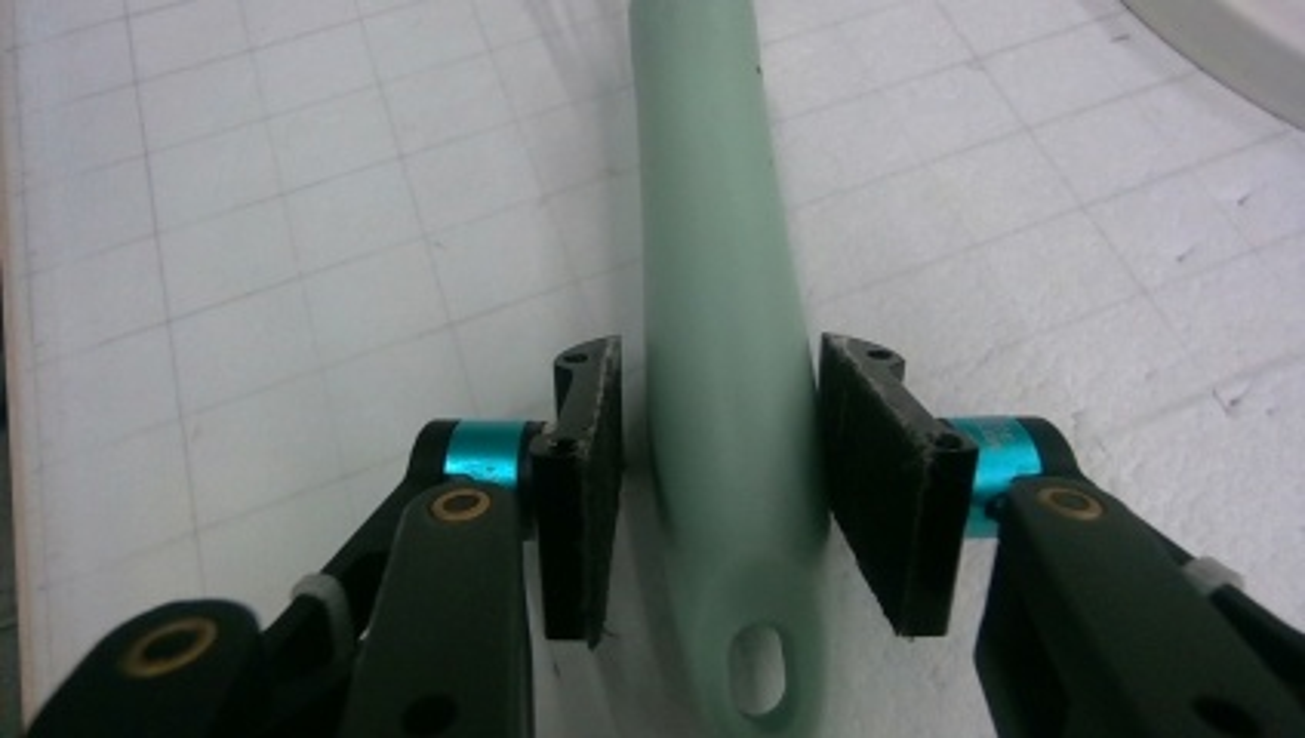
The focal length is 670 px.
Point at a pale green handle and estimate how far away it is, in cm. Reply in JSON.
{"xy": [730, 382], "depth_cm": 8.4}
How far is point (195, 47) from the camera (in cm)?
14.3
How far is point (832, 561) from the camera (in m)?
0.10
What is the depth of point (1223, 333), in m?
0.12
